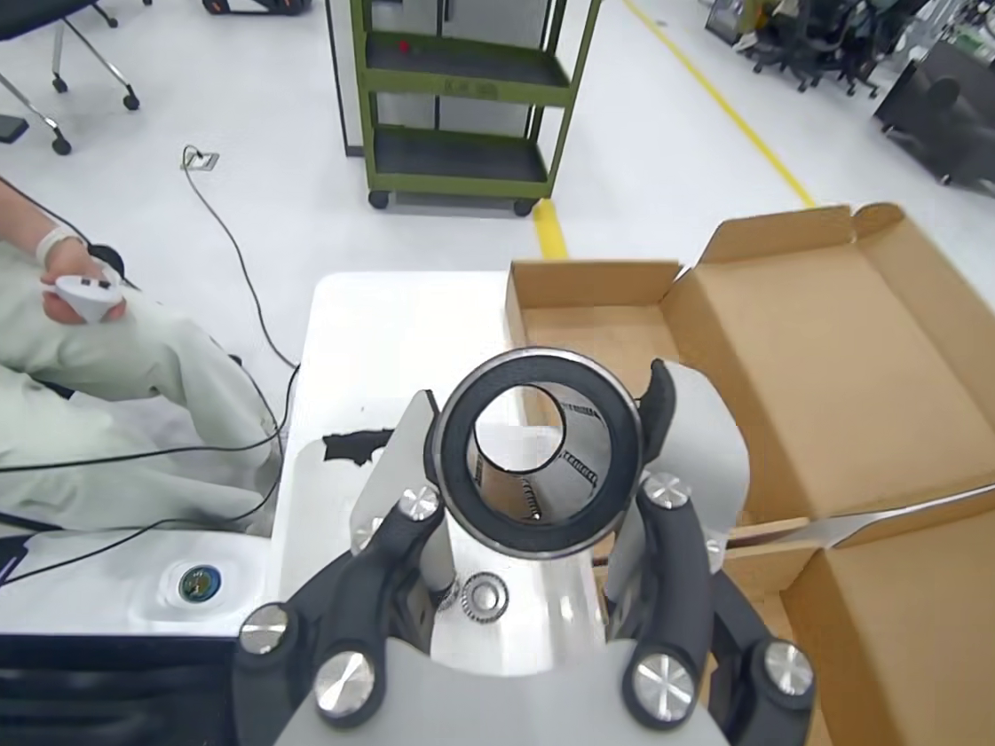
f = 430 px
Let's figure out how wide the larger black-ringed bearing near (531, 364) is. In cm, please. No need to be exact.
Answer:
About 5 centimeters.
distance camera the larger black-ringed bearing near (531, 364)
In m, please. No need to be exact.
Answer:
That's 0.10 meters.
